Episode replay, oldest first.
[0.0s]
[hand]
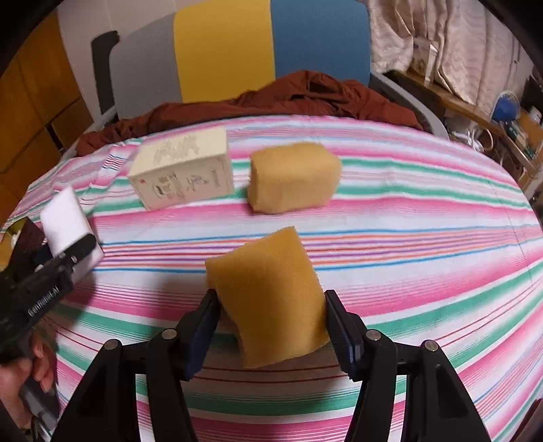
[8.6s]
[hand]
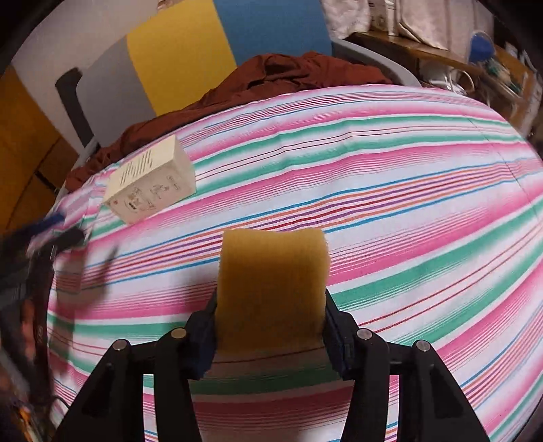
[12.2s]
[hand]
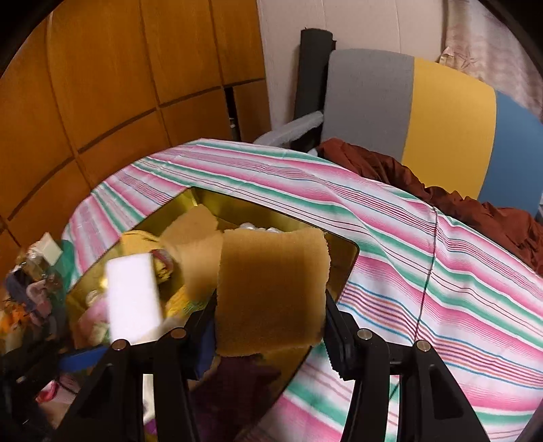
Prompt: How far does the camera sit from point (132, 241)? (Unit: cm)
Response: 21.2 centimeters

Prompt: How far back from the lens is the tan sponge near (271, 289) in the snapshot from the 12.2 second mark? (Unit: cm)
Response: 9.9 centimeters

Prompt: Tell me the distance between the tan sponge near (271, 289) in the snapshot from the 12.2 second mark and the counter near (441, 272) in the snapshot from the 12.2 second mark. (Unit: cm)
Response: 24.7 centimeters

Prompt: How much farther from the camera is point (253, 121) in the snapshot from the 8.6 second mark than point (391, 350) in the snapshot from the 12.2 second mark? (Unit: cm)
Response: 17.5 centimeters

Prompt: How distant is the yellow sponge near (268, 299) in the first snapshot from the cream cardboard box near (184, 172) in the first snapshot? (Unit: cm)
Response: 12.9 centimeters

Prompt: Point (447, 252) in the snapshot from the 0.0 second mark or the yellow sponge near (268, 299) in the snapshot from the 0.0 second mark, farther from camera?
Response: point (447, 252) in the snapshot from the 0.0 second mark

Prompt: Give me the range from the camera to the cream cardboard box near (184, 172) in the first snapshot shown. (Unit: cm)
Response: 16.3 centimeters

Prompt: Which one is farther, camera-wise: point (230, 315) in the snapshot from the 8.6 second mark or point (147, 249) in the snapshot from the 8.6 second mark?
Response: point (147, 249) in the snapshot from the 8.6 second mark

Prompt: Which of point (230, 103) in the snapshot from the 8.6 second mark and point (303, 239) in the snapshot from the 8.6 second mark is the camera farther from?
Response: point (230, 103) in the snapshot from the 8.6 second mark

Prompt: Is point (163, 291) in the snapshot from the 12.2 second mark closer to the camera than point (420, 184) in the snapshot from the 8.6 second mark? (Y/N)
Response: N

